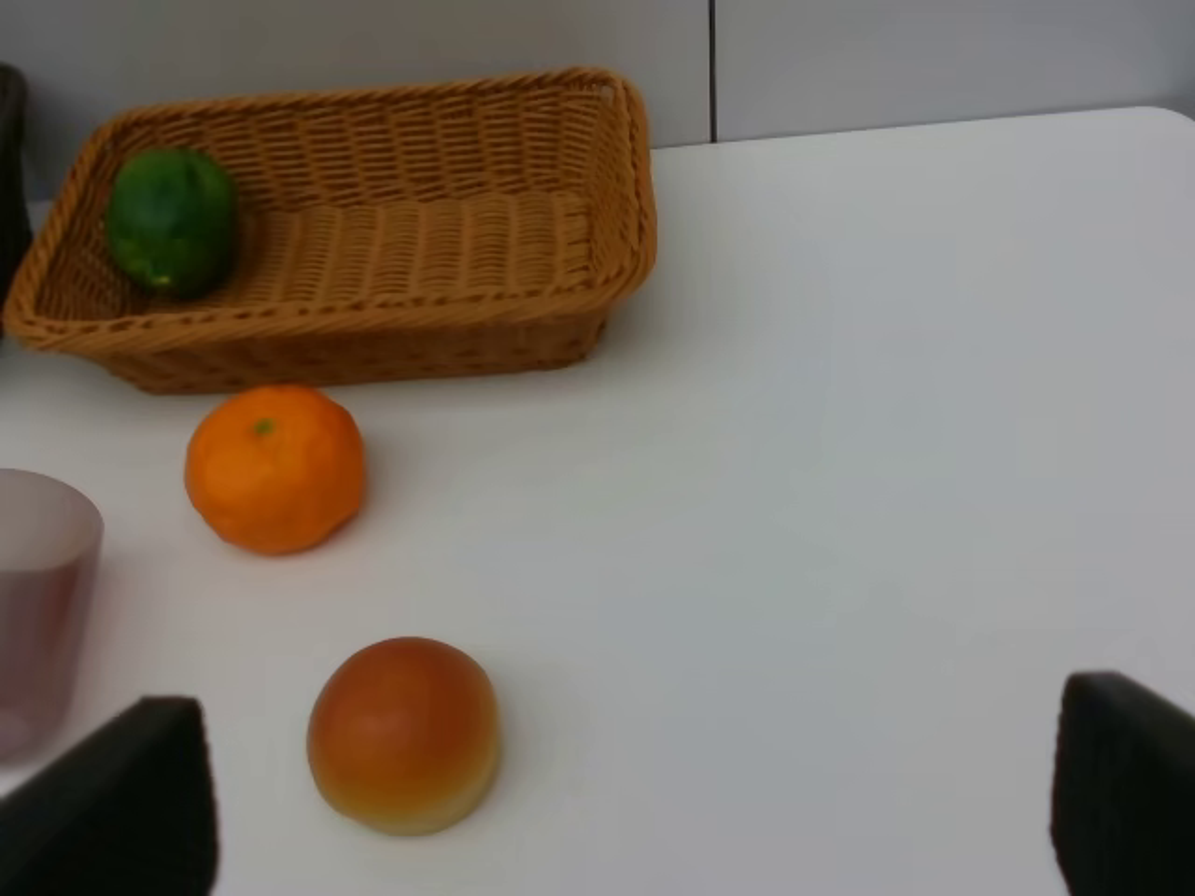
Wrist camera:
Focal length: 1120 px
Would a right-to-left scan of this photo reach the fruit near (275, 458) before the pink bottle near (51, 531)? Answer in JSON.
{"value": "yes"}
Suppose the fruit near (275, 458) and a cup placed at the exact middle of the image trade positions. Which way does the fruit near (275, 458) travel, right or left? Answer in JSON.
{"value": "right"}
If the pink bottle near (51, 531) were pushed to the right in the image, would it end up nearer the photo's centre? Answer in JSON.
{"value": "yes"}
